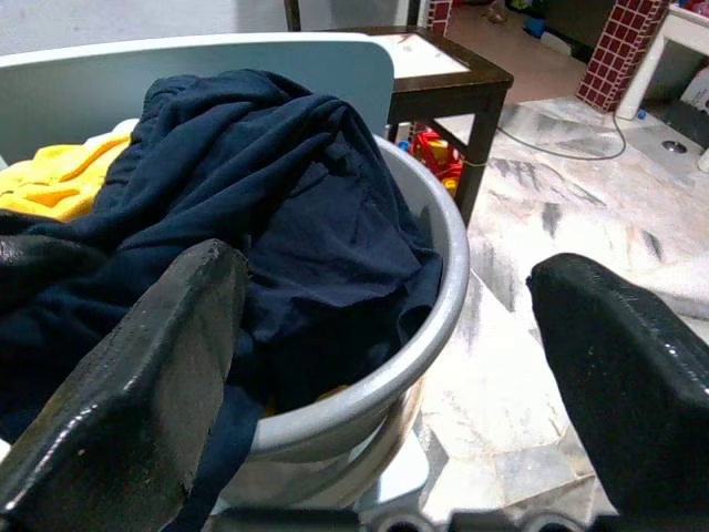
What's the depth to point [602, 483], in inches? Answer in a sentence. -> The distance between the lens and point [602, 483] is 3.0in.
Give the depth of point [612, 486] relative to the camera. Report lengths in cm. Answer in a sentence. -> The distance between the lens and point [612, 486] is 7.3cm.
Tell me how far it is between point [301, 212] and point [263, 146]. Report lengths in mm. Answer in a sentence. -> As the crow flies, point [301, 212] to point [263, 146] is 40mm.
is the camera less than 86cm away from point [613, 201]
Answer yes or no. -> No.
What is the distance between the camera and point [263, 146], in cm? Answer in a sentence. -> The distance from the camera to point [263, 146] is 23.7cm.
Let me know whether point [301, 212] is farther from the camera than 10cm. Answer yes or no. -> Yes.
